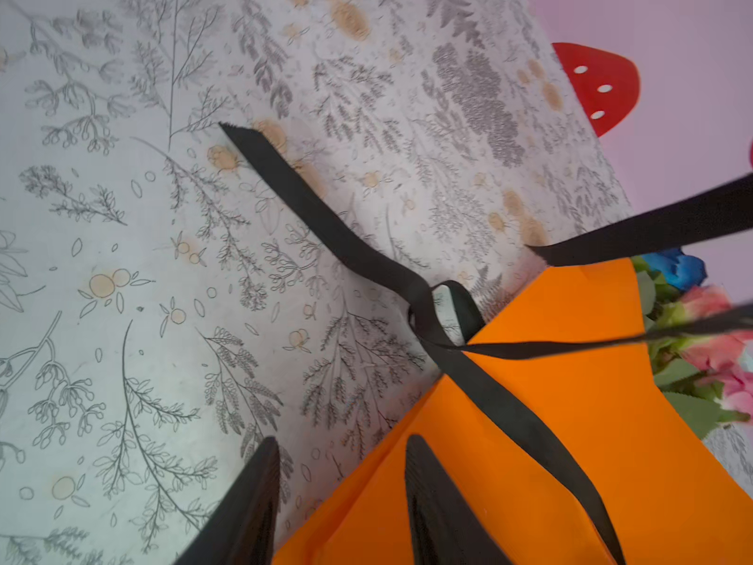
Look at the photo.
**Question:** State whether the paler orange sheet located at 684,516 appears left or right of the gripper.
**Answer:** Pretty sure it's right.

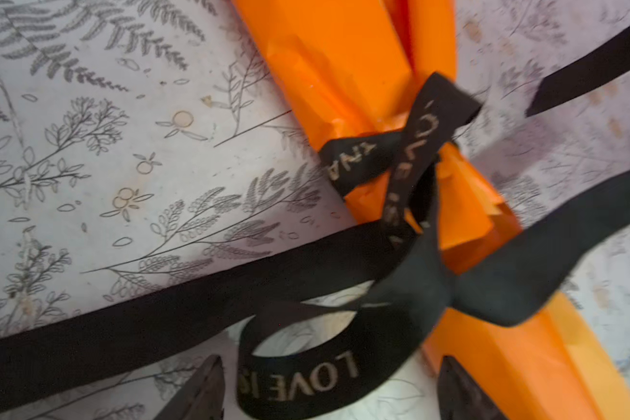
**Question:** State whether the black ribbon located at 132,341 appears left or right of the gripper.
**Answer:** Pretty sure it's left.

